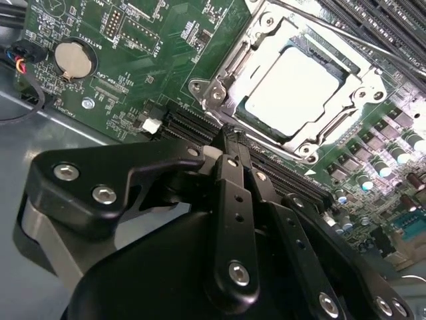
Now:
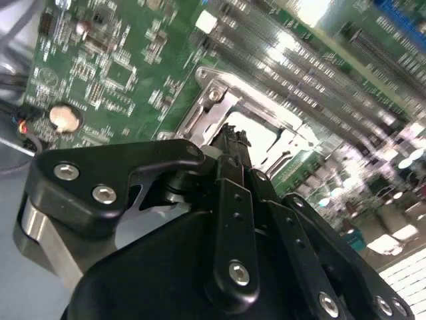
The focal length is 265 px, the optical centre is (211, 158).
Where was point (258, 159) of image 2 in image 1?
[312, 115]
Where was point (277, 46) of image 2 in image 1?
out of view
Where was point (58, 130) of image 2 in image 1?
[65, 76]
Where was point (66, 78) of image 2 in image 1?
[76, 3]
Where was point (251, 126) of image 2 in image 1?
[309, 68]
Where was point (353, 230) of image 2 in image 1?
[415, 208]
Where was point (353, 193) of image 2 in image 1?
[419, 162]
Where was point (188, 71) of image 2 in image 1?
out of view
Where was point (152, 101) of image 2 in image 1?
[185, 36]
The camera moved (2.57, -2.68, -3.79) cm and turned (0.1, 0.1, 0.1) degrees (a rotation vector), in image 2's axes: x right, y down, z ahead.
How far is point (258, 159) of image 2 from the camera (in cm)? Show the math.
In image 1: (312, 115)
Lens distortion: small
Corrected for the turn = (312, 115) rotated by (-0.1, -0.1, -0.1) degrees = (311, 115)
Disparity in x = 311 - 258 = 53 px
Pixels from centre = 311 - 211 = 100 px
Depth = (focal length * move right - pixels from centre * move ahead) / disparity = (265 * 2.57 - 100 * (-3.79)) / 53 = (681.05 - (-379)) / 53 = 1060.05 / 53 = 20.0 cm
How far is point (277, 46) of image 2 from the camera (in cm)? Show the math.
In image 1: out of view, so can't triangulate
Estimated depth: about 15.5 cm
